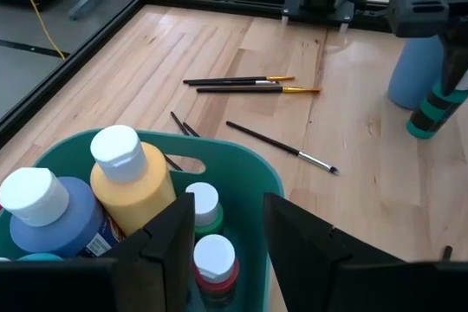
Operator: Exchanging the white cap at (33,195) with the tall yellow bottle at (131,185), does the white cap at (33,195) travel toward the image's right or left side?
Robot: Right
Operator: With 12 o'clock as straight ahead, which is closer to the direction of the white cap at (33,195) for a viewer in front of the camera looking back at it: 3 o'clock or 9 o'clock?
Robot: 3 o'clock
